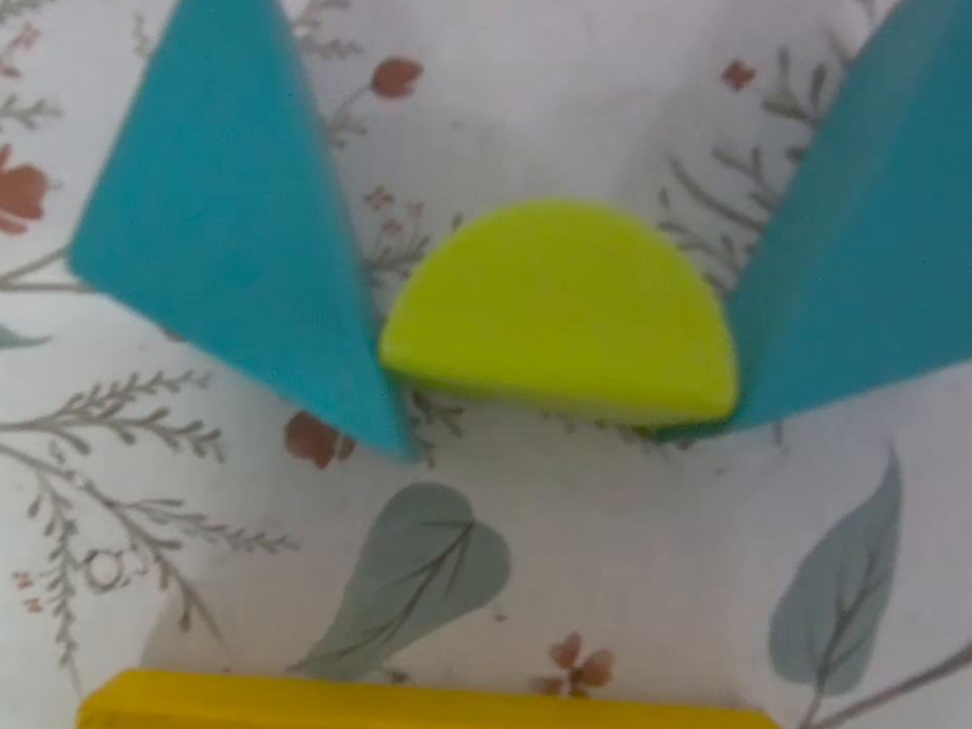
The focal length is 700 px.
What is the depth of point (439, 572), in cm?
10.0
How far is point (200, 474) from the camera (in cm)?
10.2
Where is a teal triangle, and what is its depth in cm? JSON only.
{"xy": [218, 241], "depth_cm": 7.1}
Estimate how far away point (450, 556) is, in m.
0.100
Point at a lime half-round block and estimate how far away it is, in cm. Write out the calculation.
Pixel: (556, 311)
Edge pixels: (413, 276), (730, 337)
Size in the image = sqrt((730 - 413)^2 + (337 - 276)^2) = 323 px
Actual size: about 3.2 cm
Depth = focal length * actual size / size in the image = 700 * 3.2 / 323 = 6.9 cm
